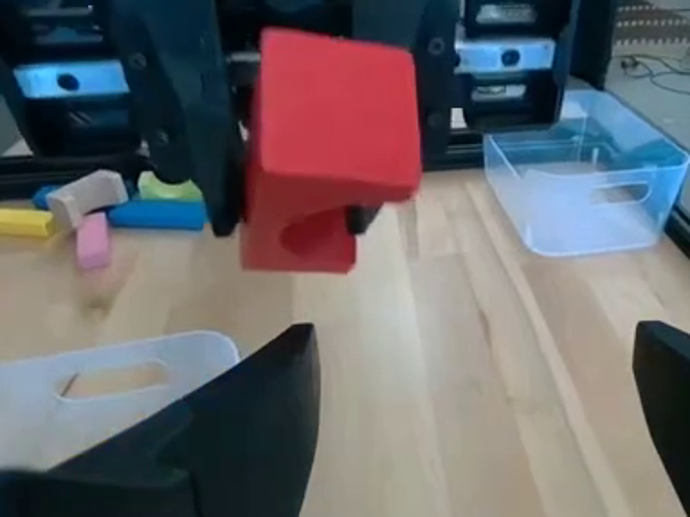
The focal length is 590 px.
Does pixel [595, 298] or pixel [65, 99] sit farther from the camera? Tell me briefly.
Pixel [595, 298] is more distant.
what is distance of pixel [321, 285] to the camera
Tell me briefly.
About 0.486 meters from the camera.
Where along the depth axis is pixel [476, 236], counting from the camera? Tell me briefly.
About 0.528 meters.
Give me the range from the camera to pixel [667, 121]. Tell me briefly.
I'd say 2.897 meters.
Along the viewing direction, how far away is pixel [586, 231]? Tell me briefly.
Somewhere near 0.481 meters.
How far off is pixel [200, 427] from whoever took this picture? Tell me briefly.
It's 0.070 meters away.
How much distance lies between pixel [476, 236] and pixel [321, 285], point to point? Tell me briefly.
Roughly 0.151 meters.
